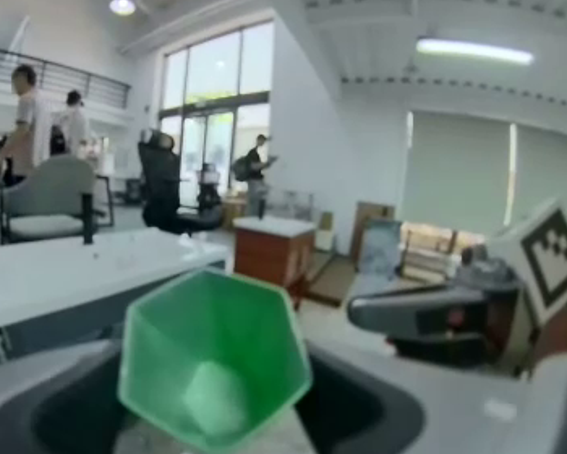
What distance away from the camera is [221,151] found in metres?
5.01

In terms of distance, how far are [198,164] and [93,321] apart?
530.7 cm

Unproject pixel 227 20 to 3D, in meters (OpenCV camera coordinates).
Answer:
(-0.909, -4.491, 4.285)

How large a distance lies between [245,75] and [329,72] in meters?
2.40

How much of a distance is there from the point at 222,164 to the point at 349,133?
258.1cm

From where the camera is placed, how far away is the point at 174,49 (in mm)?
5078

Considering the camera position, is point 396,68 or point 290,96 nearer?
point 396,68

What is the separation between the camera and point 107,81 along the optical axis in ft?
15.35

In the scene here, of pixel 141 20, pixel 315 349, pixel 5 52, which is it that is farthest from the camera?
pixel 141 20

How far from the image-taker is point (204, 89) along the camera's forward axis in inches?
197.60

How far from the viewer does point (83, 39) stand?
3.73 metres

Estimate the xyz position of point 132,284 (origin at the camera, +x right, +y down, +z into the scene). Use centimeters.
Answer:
(-33.2, 13.5, 46.8)

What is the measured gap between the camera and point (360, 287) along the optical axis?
2996mm

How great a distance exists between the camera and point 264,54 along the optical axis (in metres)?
4.53

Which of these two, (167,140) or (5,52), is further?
(5,52)

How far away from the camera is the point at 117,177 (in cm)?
504.4

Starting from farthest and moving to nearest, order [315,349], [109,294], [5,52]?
[5,52] > [109,294] > [315,349]

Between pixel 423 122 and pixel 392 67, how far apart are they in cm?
102.3

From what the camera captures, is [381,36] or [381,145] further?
[381,145]

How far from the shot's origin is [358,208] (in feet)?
13.36

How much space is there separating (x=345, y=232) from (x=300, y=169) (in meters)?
1.31

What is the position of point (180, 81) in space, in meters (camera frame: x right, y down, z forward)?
(-2.367, -3.688, 5.177)

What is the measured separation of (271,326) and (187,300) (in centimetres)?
3.5
